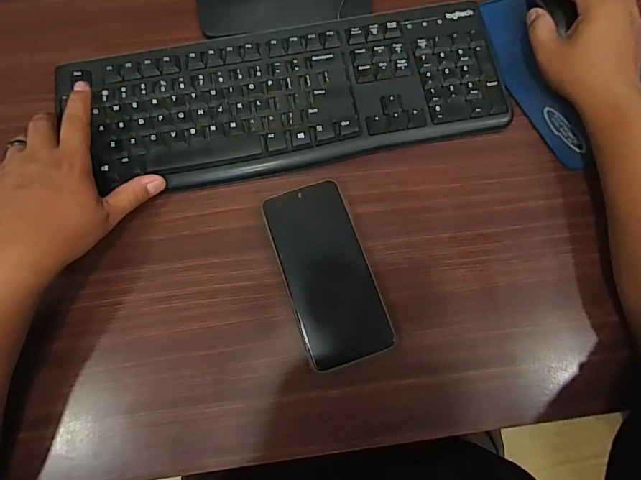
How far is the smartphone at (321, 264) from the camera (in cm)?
36.4
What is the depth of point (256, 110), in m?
0.396
